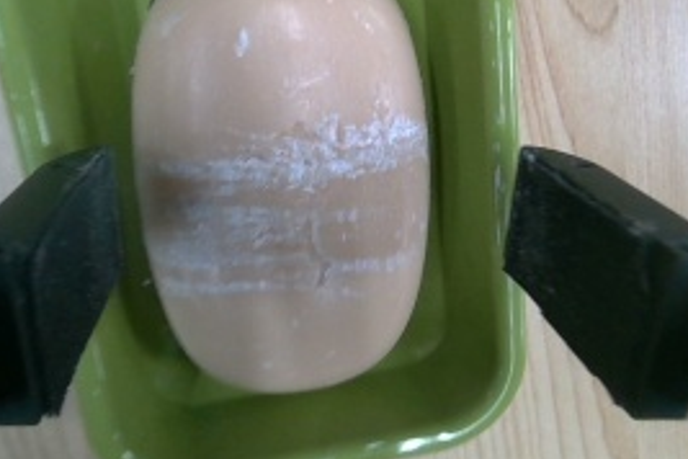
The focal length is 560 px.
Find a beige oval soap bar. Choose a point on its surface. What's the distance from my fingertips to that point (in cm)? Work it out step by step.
Where the fingertips would meet: pixel (326, 197), depth ≈ 11.2 cm
Beige oval soap bar: pixel (282, 127), depth ≈ 9.7 cm
Forward = object depth - fingertip depth = 9.7 - 11.2 = -1.5 cm
Right of the fingertips ≈ -0.9 cm
Down from the fingertips ≈ -1.3 cm
Total distance = √(forward² + right² + down²) = √((-1.5)² + (-0.9)² + (-1.3)²) = 2.2 cm
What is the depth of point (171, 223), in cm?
9.0
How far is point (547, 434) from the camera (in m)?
0.163
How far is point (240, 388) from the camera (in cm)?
11.3
